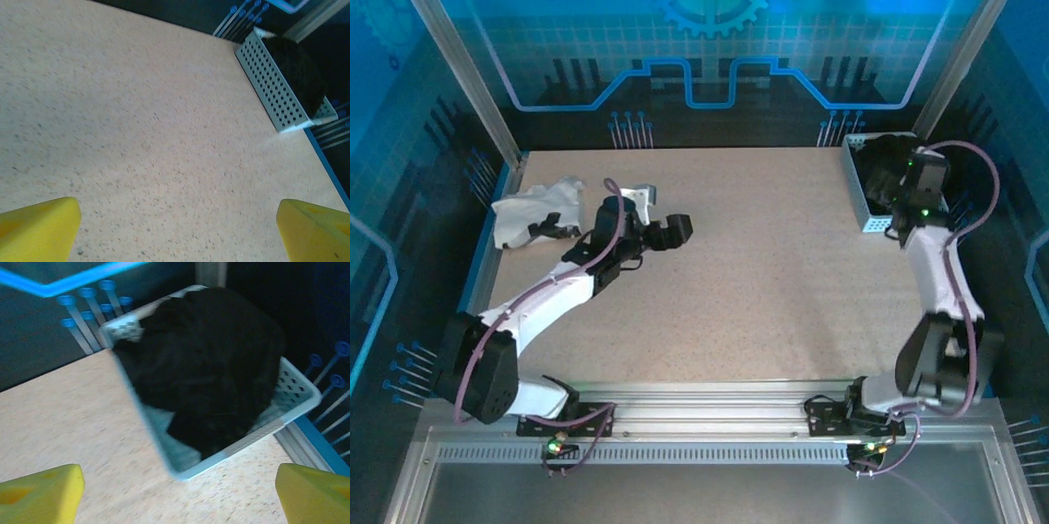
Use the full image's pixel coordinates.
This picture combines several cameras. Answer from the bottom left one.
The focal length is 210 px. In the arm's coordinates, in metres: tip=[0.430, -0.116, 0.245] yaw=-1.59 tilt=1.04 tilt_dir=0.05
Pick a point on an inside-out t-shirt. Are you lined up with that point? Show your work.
Inside-out t-shirt: pixel (207, 365)
Where the gripper would land if it went straight down: (198, 513)
Offset right in the image ≈ 0.026 m
Offset up in the image ≈ 0.188 m
Image right, in the arm's axes = (cos(yaw), sin(yaw)) = (cos(-1.59), sin(-1.59)) = (-0.019, -1.000)
Image up, in the arm's axes = (-sin(yaw), cos(yaw)) = (1.000, -0.019)
Move = offset right × image right + offset up × image up = 0.026 × (-0.019, -1.000) + 0.188 × (1.000, -0.019) = (0.188, -0.030) m
New position = tip + move = (0.430, -0.116) + (0.188, -0.030) = (0.618, -0.146) m
Length of the move = √(0.188² + (-0.030)²) = 0.190 m
Lined up (within 0.02 m)? 0.190 ≥ 0.02, so no
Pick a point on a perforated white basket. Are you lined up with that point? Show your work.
Perforated white basket: pixel (244, 441)
Where the gripper would land if it went straight down: (198, 513)
Offset right in the image ≈ 0.059 m
Offset up in the image ≈ 0.066 m
Image right, in the arm's axes = (cos(yaw), sin(yaw)) = (cos(-1.59), sin(-1.59)) = (-0.019, -1.000)
Image up, in the arm's axes = (-sin(yaw), cos(yaw)) = (1.000, -0.019)
Move = offset right × image right + offset up × image up = 0.059 × (-0.019, -1.000) + 0.066 × (1.000, -0.019) = (0.065, -0.060) m
New position = tip + move = (0.430, -0.116) + (0.065, -0.060) = (0.495, -0.176) m
Length of the move = √(0.065² + (-0.060)²) = 0.088 m
Lined up (within 0.02 m)? 0.088 ≥ 0.02, so no
